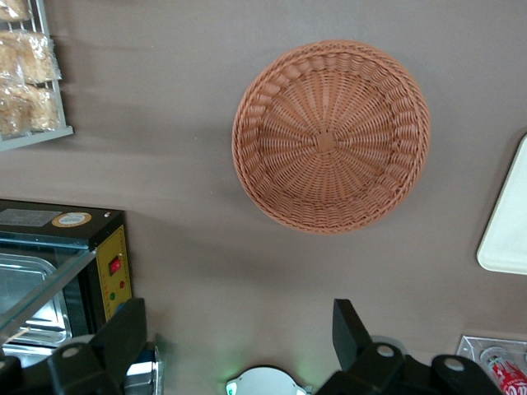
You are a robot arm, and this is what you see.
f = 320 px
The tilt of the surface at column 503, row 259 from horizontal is 1 degree.
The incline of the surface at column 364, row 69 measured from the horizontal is 64 degrees.
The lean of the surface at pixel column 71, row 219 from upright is 1 degree.
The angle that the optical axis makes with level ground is 68 degrees.
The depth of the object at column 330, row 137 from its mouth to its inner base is 4.3 centimetres.
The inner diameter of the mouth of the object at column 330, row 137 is 27.6 centimetres.
